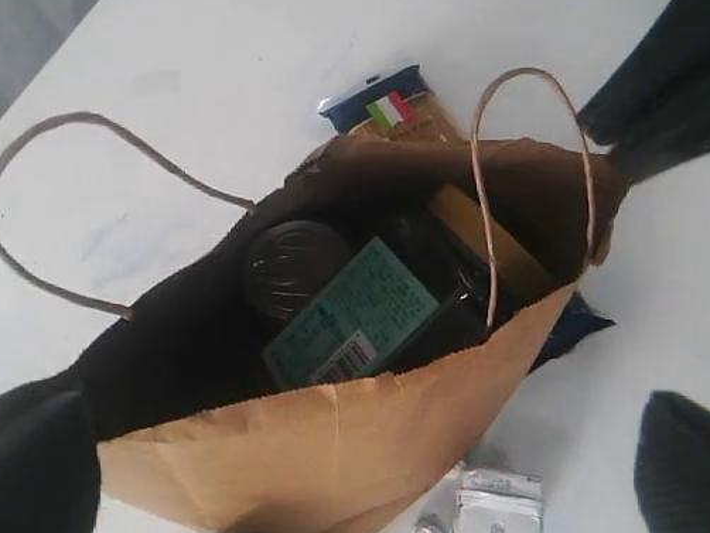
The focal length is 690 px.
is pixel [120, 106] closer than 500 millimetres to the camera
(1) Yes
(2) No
2
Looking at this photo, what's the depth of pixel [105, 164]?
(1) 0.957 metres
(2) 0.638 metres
2
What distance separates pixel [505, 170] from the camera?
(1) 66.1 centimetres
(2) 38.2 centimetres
2
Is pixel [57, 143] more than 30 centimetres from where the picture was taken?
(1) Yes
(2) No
1
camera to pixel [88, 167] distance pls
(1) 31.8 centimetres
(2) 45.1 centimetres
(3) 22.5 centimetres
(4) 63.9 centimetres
4
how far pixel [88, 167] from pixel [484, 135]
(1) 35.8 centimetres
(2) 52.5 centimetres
1
